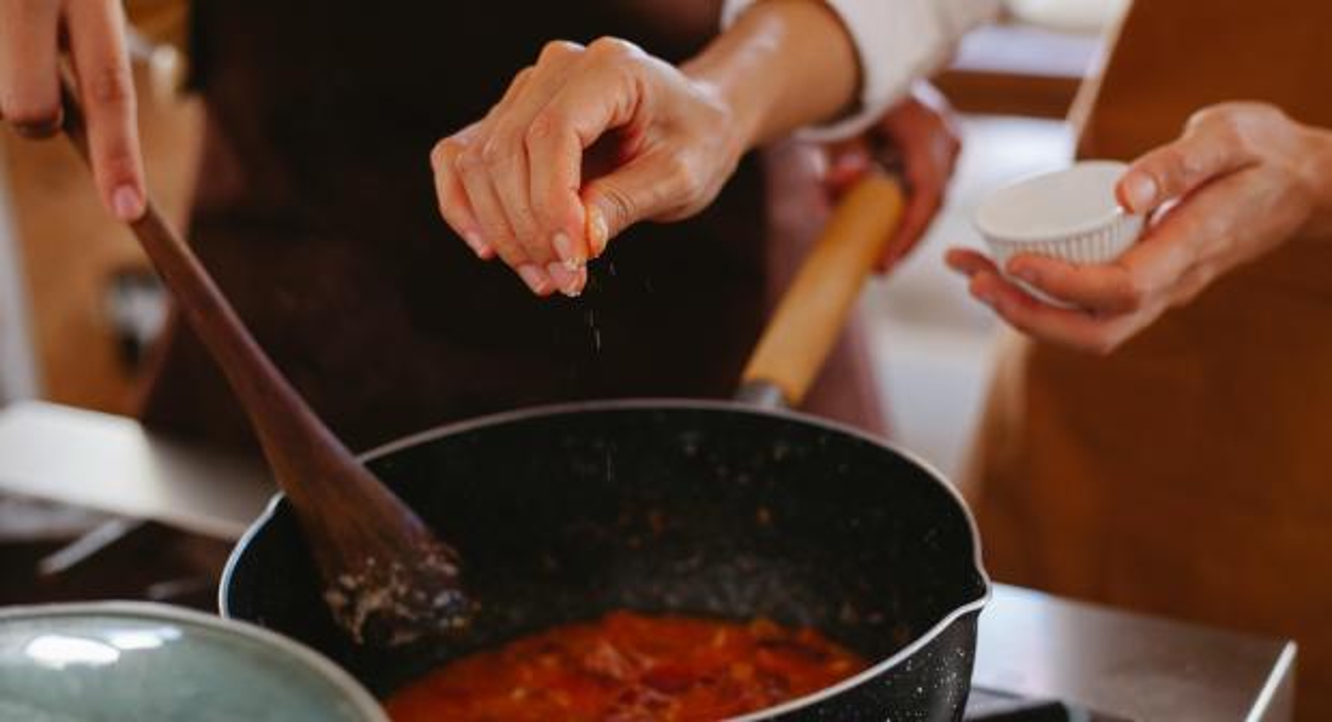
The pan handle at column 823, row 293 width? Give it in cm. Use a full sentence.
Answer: The pan handle at column 823, row 293 measures 2.7 cm across.
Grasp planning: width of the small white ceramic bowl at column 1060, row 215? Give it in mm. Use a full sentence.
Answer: To grasp the small white ceramic bowl at column 1060, row 215, the gripper must open about 65 mm.
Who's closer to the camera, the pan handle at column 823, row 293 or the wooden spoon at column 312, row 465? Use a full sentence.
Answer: The pan handle at column 823, row 293 and the wooden spoon at column 312, row 465 differ in depth, and the closer of them is the wooden spoon.
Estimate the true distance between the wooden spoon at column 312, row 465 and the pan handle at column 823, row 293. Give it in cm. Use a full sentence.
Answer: Measured in 3D, the distance from the wooden spoon at column 312, row 465 to the pan handle at column 823, row 293 is 25.0 cm.
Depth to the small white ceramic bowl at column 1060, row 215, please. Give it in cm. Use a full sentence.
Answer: From where the picture was taken, the small white ceramic bowl at column 1060, row 215 is about 99.7 cm away.
